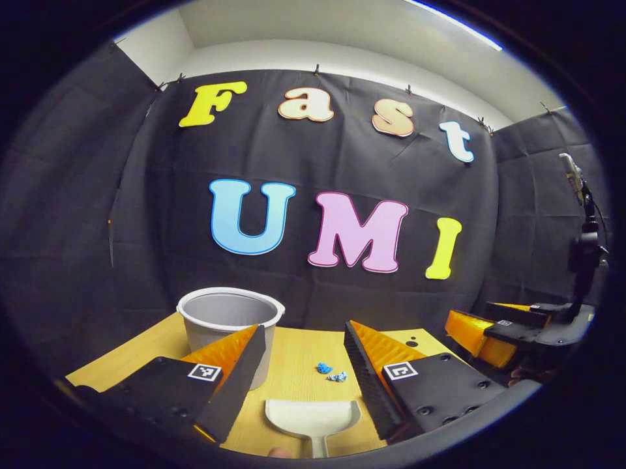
Q1. Which is nearest the camera out of the surface at (185, 369) and the surface at (129, 212)?
A) the surface at (185, 369)
B) the surface at (129, 212)
A1. A

Q2. Which is nearest the camera out of the grey garbage bin at (229, 326) and the surface at (424, 191)?
A) the surface at (424, 191)
B) the grey garbage bin at (229, 326)
A2. B

Q3. Which is nearest the camera out of the surface at (190, 372) and the surface at (265, 97)?
A) the surface at (190, 372)
B) the surface at (265, 97)
A3. A

